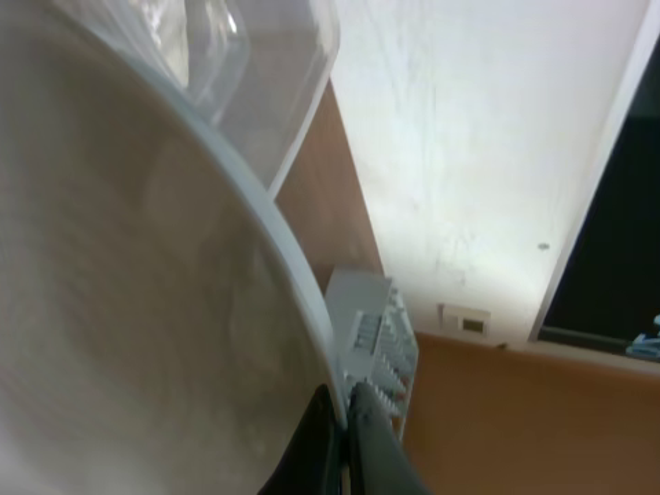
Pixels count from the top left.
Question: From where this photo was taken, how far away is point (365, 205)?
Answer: Maybe 839 mm.

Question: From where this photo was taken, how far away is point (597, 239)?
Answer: Maybe 730 mm.

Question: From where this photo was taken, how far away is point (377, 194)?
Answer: Maybe 824 mm.

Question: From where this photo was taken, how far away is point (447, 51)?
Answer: Maybe 537 mm.

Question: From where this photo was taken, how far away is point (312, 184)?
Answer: Maybe 608 mm.

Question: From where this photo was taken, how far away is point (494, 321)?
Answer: Maybe 1101 mm.

